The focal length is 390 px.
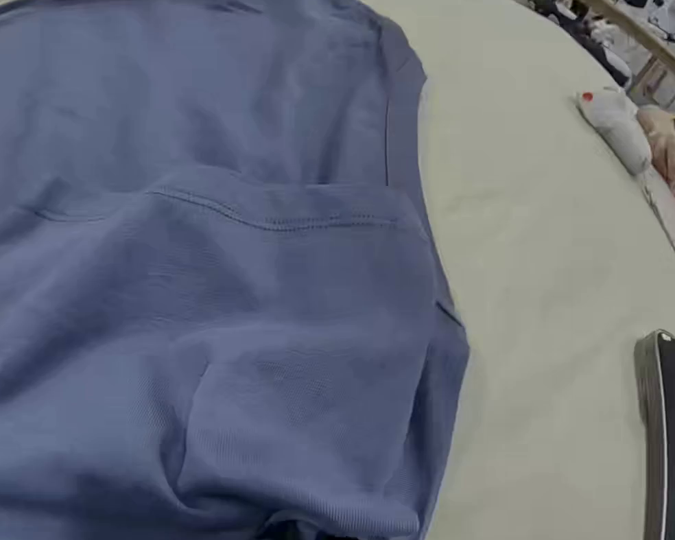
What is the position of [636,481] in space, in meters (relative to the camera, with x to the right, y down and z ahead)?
(0.145, 0.088, 0.130)

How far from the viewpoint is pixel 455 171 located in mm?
211

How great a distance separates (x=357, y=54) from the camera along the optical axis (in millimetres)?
236

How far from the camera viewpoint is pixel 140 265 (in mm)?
121

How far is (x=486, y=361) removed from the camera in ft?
0.49

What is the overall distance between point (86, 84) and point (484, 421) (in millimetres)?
270

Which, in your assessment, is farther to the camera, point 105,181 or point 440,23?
point 440,23

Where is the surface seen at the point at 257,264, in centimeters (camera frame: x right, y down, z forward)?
(-2.7, -0.2, 13.1)

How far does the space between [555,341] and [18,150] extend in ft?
0.91

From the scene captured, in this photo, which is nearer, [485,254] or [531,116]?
[485,254]

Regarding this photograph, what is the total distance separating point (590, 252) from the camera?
208mm

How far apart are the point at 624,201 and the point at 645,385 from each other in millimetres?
178

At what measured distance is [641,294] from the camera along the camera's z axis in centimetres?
20.5

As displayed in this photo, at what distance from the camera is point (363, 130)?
188 millimetres

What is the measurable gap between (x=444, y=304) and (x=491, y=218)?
2.99 inches

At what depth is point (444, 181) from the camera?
0.20m

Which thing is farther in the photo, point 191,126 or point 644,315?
point 644,315

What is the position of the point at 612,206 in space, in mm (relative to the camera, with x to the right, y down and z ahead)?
(211, -59, 256)

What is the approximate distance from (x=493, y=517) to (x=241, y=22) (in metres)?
0.32

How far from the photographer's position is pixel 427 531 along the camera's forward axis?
4.28 inches

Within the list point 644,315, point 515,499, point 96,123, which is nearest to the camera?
point 515,499

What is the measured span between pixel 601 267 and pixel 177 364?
230 millimetres

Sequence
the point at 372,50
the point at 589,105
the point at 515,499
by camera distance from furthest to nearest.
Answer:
the point at 589,105, the point at 372,50, the point at 515,499
